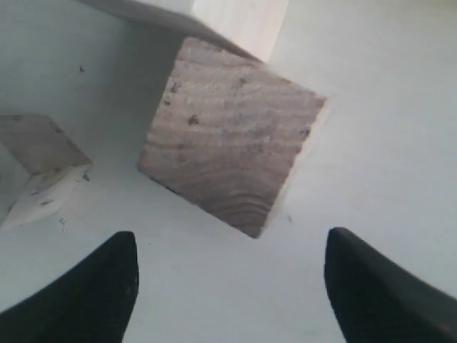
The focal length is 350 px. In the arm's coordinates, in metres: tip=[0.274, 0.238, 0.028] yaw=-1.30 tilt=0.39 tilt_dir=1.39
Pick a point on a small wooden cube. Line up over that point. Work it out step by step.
Small wooden cube: at (232, 123)
Where the gripper would land: (263, 212)
Offset right in the picture ~ 0.000 m
Offset up in the picture ~ 0.046 m
Picture right, in the arm's axes = (cos(yaw), sin(yaw)) = (cos(-1.30), sin(-1.30)) = (0.267, -0.964)
Picture up, in the arm's axes = (-sin(yaw), cos(yaw)) = (0.964, 0.267)
Move = offset right * picture right + offset up * picture up = 0.000 * (0.267, -0.964) + 0.046 * (0.964, 0.267) = (0.044, 0.012) m
New position = tip + move = (0.274, 0.238) + (0.044, 0.012) = (0.318, 0.250) m
Length of the move = sqrt(0.044**2 + 0.012**2) = 0.046 m
Lined up already (within 0.02 m)? 0.046 >= 0.02, so no
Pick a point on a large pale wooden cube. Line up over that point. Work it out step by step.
Large pale wooden cube: at (245, 26)
Where the gripper would land: (263, 212)
Offset right in the picture ~ 0.001 m
Offset up in the picture ~ 0.075 m
Picture right, in the arm's axes = (cos(yaw), sin(yaw)) = (cos(-1.30), sin(-1.30)) = (0.267, -0.964)
Picture up, in the arm's axes = (-sin(yaw), cos(yaw)) = (0.964, 0.267)
Move = offset right * picture right + offset up * picture up = 0.001 * (0.267, -0.964) + 0.075 * (0.964, 0.267) = (0.073, 0.019) m
New position = tip + move = (0.274, 0.238) + (0.073, 0.019) = (0.347, 0.257) m
Length of the move = sqrt(0.073**2 + 0.019**2) = 0.075 m
Lined up already (within 0.02 m)? 0.075 >= 0.02, so no
